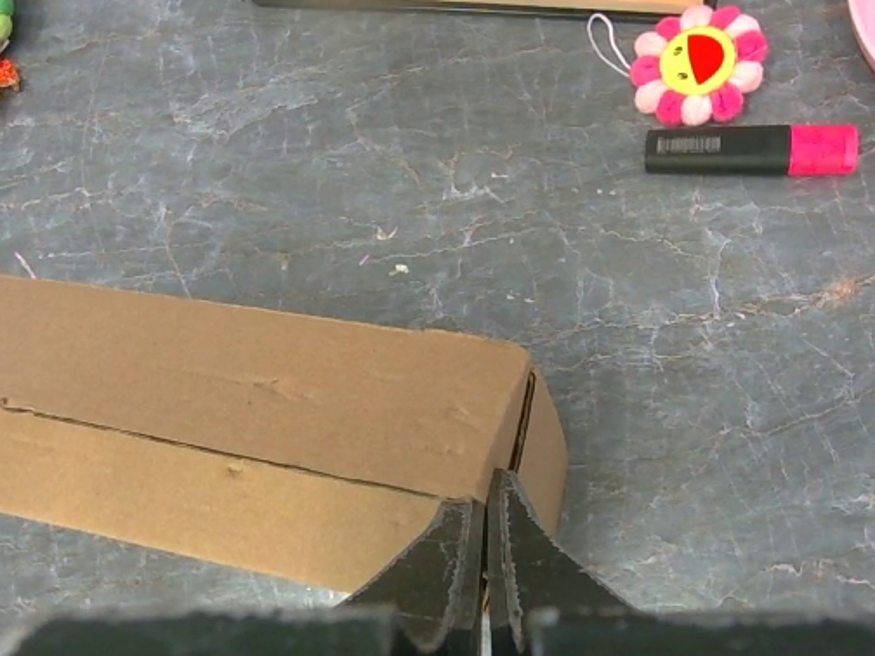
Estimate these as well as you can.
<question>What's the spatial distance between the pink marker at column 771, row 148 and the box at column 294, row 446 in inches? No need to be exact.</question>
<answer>12 in</answer>
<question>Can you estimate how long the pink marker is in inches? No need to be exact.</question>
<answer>4 in</answer>
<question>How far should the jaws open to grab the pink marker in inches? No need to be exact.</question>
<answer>1 in</answer>
